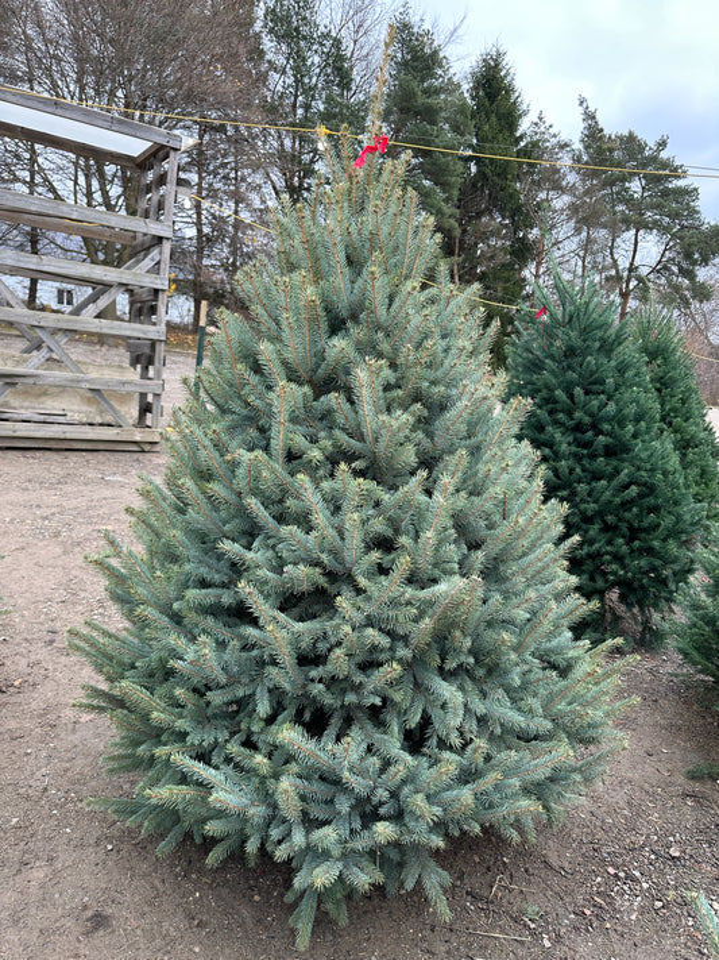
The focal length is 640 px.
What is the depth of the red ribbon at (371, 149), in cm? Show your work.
Opposite edges: (355, 167), (388, 136)
Real size ≈ 16.7 cm
Size in the image = √((388 - 355)² + (167 - 136)²) = 45 px
Distance from the camera = focal length · real size / size in the image = 640 · 16.7 / 45 = 237.5 cm
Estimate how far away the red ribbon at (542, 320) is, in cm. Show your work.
Opposite edges: (544, 305), (543, 348)
Real size ≈ 30.4 cm
Size in the image = √((544 - 543)² + (348 - 305)²) = 43 px
Distance from the camera = focal length · real size / size in the image = 640 · 30.4 / 43 = 452.5 cm
